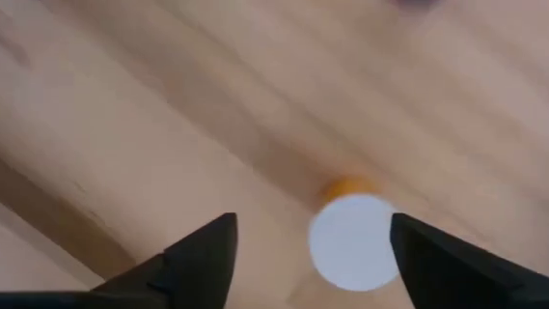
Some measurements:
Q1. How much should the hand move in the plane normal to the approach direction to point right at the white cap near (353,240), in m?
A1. You'd move 0.019 m right and 0.024 m down.

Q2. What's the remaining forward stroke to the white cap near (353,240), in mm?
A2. I'd say 26 mm.

